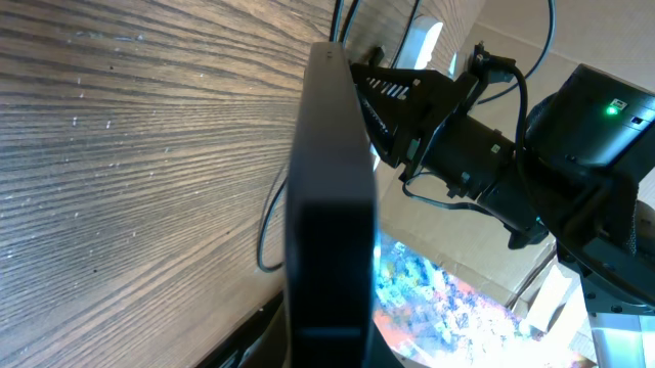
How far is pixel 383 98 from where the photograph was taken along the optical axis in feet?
0.917

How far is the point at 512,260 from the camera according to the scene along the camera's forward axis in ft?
2.819

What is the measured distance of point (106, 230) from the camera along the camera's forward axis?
0.161m

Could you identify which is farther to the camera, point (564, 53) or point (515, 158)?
point (564, 53)

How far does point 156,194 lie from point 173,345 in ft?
0.596

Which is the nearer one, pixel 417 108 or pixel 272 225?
pixel 417 108

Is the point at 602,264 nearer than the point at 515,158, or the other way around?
the point at 602,264

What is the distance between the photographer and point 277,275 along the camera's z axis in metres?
0.455

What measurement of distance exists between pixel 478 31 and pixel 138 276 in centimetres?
86.9

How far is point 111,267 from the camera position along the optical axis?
17.6 centimetres

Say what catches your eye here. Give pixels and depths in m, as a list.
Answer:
- phone (330, 204): 0.049 m

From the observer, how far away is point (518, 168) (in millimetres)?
243

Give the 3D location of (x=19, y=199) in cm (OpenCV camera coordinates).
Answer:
(-11.2, 0.5, 12.0)

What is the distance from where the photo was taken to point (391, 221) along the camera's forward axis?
980 mm

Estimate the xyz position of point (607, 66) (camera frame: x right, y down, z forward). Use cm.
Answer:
(59.8, -25.3, 70.4)

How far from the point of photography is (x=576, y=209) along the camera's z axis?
9.03 inches

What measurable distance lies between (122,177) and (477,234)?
2.935ft

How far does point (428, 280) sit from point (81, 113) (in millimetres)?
986
